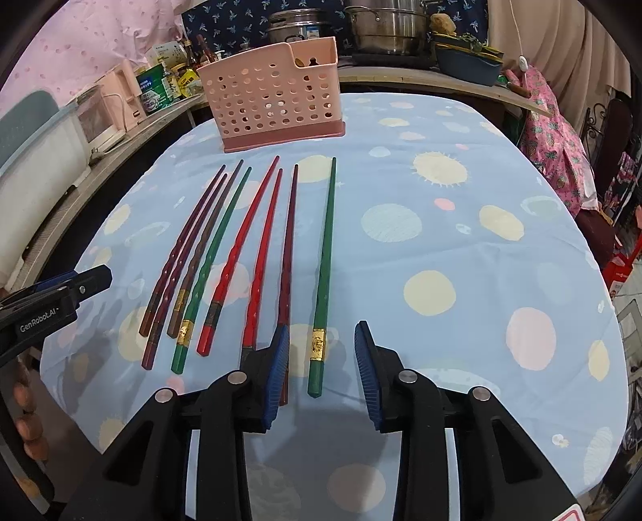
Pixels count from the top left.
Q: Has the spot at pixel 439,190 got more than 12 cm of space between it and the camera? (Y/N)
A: Y
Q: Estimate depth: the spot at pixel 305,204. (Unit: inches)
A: about 8.7 in
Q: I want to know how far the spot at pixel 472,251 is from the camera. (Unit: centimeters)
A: about 16.4 cm
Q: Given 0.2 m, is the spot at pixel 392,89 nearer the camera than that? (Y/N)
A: N
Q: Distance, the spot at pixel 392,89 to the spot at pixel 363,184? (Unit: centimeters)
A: about 49.4 cm
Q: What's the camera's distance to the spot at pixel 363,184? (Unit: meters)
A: about 0.227 m
